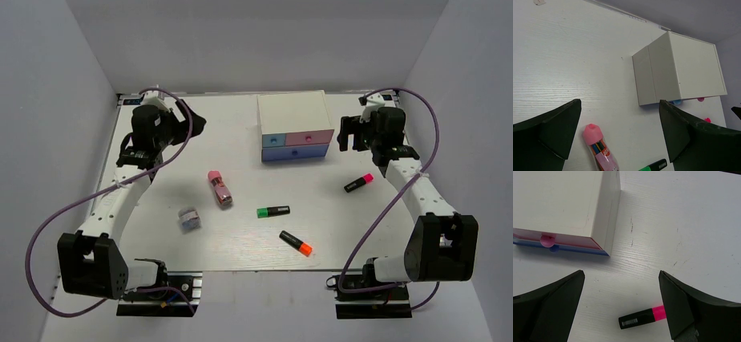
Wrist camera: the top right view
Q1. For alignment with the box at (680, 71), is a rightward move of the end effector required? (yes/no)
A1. yes

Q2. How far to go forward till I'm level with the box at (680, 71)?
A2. Around 16.2cm to go.

